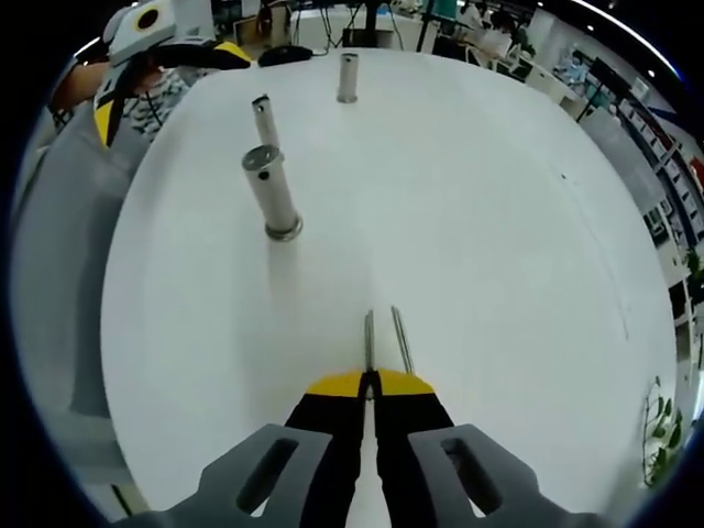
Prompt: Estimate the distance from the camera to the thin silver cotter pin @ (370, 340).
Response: Roughly 0.129m.

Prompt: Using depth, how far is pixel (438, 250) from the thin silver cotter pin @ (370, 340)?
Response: About 0.077m.

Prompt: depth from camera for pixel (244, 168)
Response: It's 0.092m away.

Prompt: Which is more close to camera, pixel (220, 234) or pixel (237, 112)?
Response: Pixel (220, 234), by the look of it.

